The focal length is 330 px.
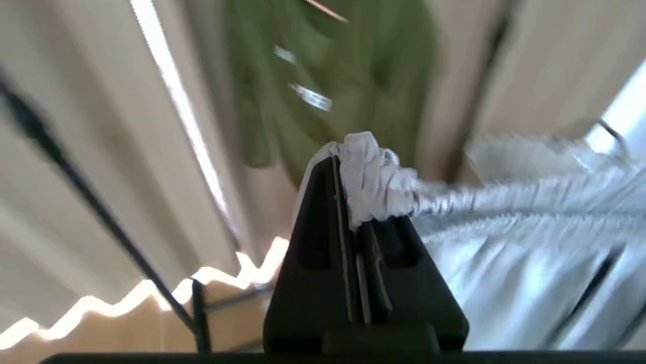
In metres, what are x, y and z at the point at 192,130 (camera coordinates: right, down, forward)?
(-0.278, -0.114, 0.715)

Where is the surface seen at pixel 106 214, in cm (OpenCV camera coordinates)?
(-38.2, 5.6, 58.6)

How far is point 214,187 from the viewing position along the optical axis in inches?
33.17

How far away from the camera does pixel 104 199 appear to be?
2.478 feet

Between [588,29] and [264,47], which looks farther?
[588,29]

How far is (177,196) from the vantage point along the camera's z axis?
0.832m

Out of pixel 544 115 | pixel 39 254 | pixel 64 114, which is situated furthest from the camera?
pixel 544 115

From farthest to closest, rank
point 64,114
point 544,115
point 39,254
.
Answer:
1. point 544,115
2. point 39,254
3. point 64,114

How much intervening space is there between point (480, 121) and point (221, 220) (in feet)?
2.691

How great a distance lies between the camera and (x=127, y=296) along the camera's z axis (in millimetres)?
1058

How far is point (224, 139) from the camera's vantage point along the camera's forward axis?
29.52 inches

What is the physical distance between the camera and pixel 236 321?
1063mm

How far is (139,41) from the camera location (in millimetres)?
571

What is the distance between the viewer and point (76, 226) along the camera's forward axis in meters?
0.786

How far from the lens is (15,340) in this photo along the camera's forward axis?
1.027 meters

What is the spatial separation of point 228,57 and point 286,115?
0.158 meters

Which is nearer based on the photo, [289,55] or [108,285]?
[289,55]

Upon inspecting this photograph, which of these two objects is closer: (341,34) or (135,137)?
(341,34)

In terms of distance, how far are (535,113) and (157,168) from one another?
43.99 inches

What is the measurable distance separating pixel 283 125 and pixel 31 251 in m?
0.714

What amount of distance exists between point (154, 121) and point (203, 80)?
0.141 m

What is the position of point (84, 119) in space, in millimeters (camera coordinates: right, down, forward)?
(-447, -121, 619)

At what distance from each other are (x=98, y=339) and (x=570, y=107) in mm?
1710
